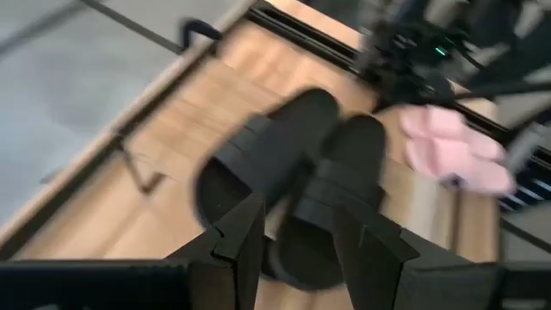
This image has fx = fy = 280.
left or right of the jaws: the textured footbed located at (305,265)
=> Right!
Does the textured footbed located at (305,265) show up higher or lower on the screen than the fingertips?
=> The textured footbed located at (305,265) is lower in the picture.
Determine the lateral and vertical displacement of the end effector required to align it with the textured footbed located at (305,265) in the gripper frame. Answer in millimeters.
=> Go 18 millimeters right and 146 millimeters down.
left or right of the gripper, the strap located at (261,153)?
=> Left, as far as I can tell.
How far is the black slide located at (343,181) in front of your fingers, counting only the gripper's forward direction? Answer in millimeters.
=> Estimated 174 millimeters.
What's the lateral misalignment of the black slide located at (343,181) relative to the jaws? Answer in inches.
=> Looks like 2.3 inches right.
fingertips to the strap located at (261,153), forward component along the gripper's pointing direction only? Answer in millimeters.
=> 188 millimeters forward.
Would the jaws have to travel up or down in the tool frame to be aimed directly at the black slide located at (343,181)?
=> Move the gripper down.
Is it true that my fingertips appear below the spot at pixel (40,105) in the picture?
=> Yes.
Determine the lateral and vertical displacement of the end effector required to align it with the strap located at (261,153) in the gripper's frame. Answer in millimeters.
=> The gripper should go 28 millimeters left and 44 millimeters down.
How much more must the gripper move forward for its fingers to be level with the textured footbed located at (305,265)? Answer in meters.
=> Roughly 0.134 meters.
